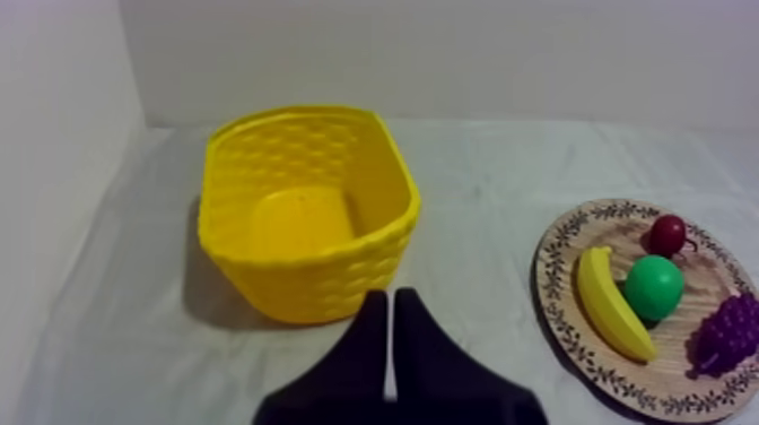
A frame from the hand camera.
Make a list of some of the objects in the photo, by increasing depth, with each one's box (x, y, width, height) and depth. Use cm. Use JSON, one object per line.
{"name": "purple grape bunch", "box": [693, 292, 66, 86], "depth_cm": 32.2}
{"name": "round patterned plate", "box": [534, 199, 225, 224], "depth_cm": 33.3}
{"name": "green ball", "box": [623, 255, 61, 66], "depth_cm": 37.3}
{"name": "yellow banana", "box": [577, 246, 79, 116], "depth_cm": 38.0}
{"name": "yellow basket", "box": [199, 106, 221, 217], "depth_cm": 52.7}

